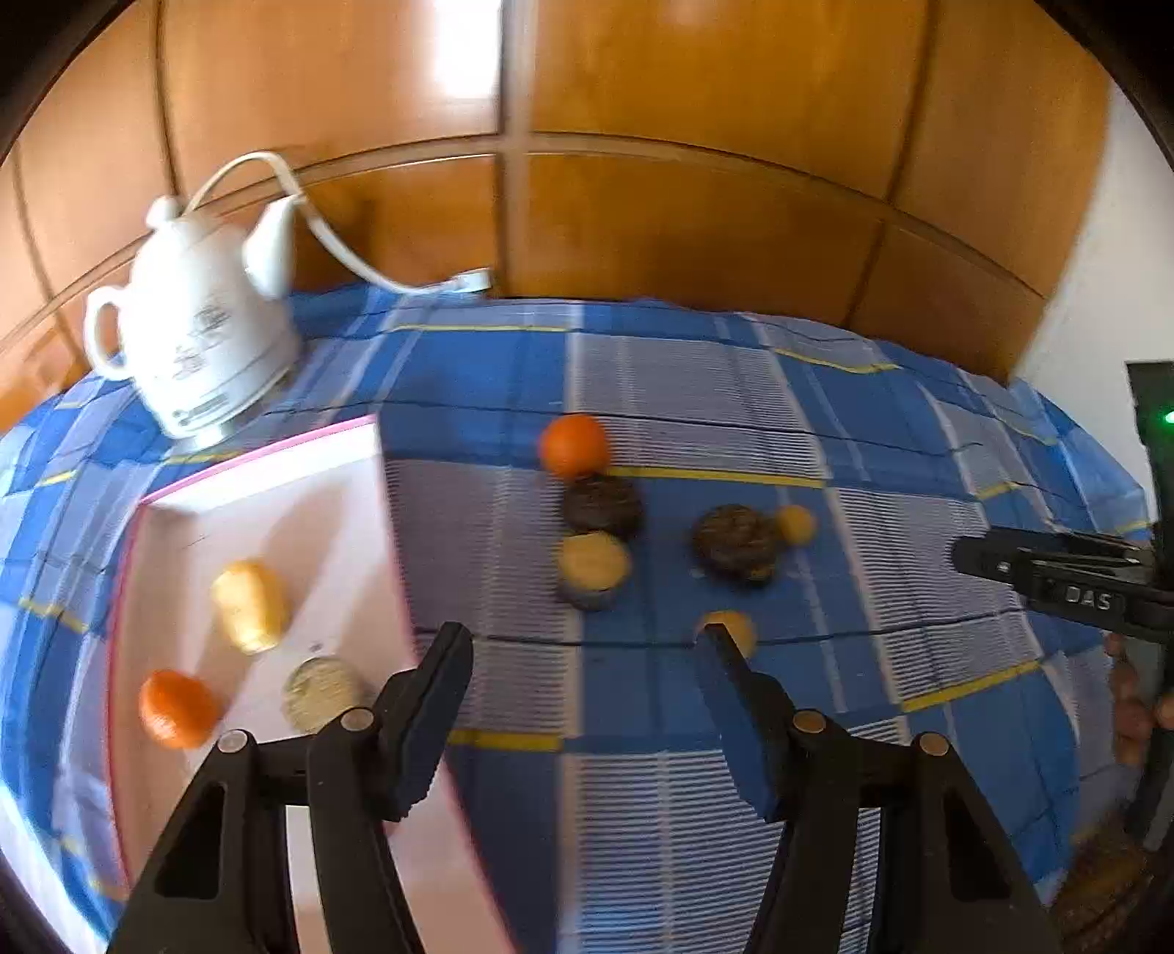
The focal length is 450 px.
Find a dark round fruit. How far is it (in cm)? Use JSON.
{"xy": [601, 505], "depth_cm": 22.4}
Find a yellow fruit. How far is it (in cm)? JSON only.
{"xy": [251, 605], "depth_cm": 16.5}
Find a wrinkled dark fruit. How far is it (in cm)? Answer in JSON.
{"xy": [737, 541], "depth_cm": 21.6}
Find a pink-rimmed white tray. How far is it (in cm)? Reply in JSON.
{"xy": [353, 514], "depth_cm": 22.8}
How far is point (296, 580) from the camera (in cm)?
20.1
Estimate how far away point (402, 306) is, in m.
0.384
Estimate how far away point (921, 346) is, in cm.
44.5
